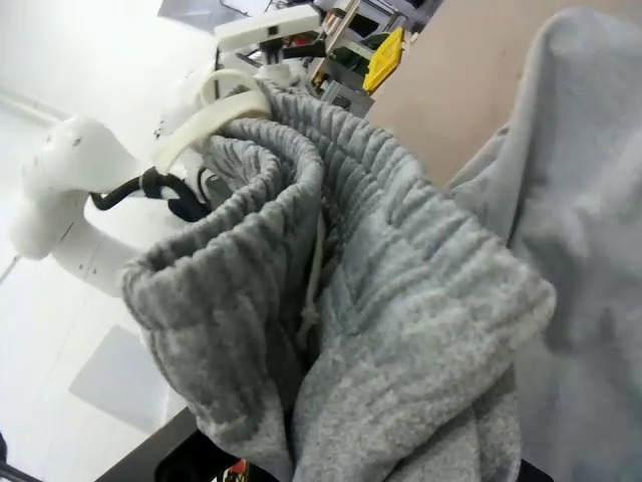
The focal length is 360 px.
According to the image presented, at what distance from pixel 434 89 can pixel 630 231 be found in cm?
37.1

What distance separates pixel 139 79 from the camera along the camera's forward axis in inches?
135.08

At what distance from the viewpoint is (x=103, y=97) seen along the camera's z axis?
137.86 inches

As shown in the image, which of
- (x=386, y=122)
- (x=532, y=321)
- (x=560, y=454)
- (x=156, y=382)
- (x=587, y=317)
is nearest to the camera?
(x=532, y=321)

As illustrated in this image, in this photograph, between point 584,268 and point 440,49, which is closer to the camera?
point 584,268

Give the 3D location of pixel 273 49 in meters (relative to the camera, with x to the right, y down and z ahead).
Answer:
(-0.039, -0.164, 0.263)

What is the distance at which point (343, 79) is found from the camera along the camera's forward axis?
2290 mm

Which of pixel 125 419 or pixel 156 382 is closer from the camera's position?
pixel 125 419

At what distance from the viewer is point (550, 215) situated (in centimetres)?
22.0

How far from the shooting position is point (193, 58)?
337.4 centimetres

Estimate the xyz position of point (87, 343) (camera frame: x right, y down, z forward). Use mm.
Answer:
(-1915, 756, 2484)

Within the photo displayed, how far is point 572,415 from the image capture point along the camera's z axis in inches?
5.98

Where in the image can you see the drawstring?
(310, 315)

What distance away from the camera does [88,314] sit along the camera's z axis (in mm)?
2624

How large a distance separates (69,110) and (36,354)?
305.1 cm

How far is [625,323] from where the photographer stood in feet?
0.470

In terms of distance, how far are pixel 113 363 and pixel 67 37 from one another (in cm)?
429.0

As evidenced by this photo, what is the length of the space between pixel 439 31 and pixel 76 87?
4590mm
